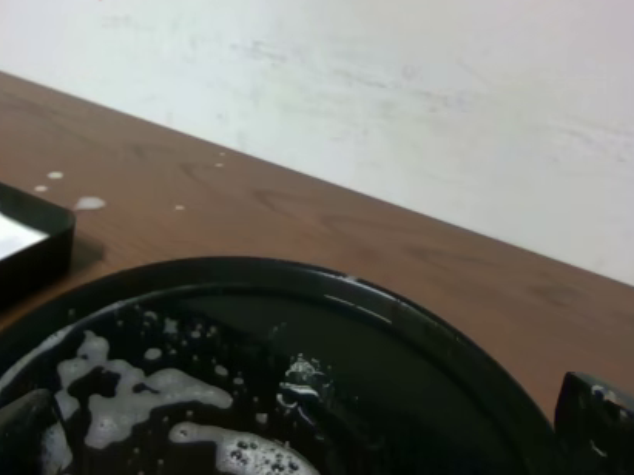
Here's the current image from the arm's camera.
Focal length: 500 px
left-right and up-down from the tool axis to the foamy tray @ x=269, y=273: left by 2.4 cm / down by 13.3 cm
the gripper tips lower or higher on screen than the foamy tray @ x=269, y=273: lower
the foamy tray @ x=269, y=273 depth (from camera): 42.8 cm
